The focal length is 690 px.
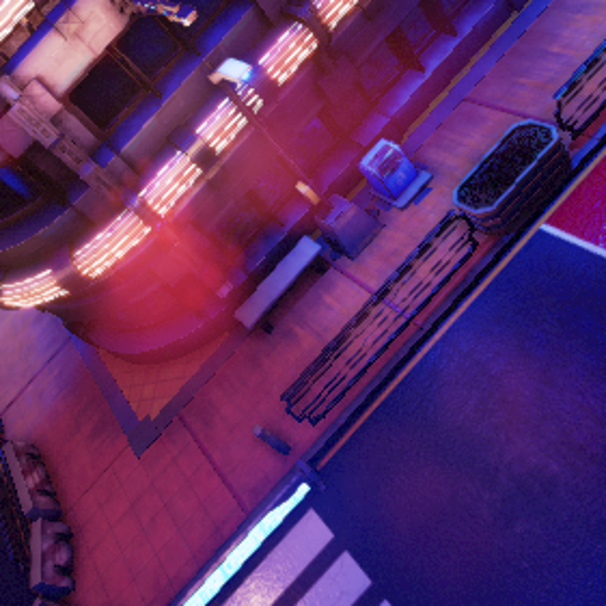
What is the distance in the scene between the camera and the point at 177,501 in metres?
15.2

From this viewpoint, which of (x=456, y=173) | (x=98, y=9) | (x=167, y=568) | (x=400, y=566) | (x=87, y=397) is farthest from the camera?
(x=87, y=397)

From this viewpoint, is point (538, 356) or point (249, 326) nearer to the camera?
point (538, 356)

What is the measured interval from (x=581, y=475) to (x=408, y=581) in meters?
3.16

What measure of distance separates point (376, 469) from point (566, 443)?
3.18 meters

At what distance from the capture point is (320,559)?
1324 cm

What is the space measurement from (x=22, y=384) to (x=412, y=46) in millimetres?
14551

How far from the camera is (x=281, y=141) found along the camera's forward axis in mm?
15286

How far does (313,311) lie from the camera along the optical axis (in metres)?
15.9

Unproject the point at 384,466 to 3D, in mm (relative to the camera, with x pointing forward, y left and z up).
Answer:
(13510, -1325, -2883)

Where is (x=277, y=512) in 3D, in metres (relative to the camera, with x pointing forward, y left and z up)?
(13.94, 0.64, -3.93)

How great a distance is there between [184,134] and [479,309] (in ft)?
21.6

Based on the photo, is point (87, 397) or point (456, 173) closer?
point (456, 173)

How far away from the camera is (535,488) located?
12136 mm

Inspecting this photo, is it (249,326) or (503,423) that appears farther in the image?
(249,326)

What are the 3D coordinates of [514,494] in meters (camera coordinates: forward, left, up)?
(12.24, -3.16, -2.93)

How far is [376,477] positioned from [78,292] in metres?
7.37

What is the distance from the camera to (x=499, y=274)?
14.3 meters

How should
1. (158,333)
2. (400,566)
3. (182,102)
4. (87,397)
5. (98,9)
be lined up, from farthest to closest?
(87,397)
(158,333)
(182,102)
(400,566)
(98,9)

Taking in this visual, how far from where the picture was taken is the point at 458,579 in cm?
1203

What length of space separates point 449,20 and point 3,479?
16.7 m

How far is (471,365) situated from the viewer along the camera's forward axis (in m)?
13.7

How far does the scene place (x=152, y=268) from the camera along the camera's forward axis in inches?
578
